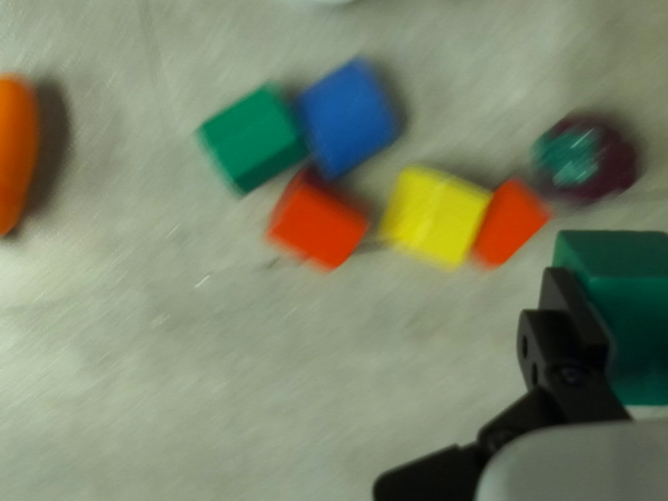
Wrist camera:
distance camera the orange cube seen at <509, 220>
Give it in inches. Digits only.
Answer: 12.2
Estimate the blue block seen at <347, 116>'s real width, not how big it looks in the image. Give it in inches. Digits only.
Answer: 1.8
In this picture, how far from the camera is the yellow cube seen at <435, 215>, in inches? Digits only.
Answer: 11.6
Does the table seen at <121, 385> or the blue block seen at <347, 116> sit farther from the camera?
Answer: table
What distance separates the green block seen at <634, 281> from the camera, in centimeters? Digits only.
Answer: 14.2
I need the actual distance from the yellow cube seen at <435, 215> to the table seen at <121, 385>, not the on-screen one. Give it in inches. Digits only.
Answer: 7.9
